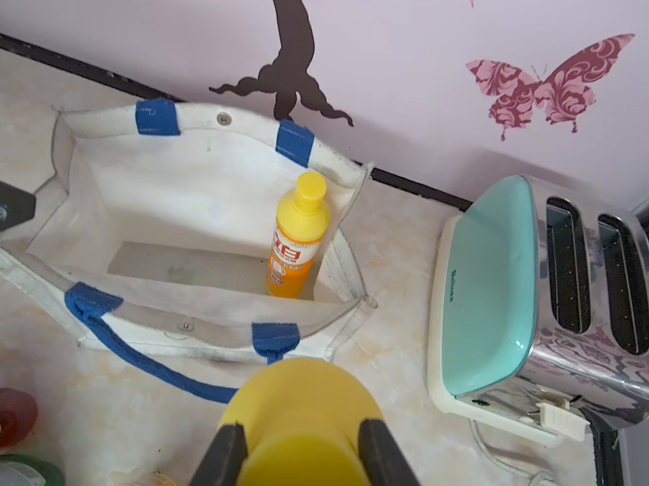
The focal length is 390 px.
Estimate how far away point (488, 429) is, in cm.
50.5
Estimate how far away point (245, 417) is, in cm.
10.0
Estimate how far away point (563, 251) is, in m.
0.431
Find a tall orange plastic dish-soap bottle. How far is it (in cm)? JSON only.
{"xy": [304, 209], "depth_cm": 35.8}
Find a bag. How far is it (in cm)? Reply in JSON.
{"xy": [143, 245], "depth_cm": 54.6}
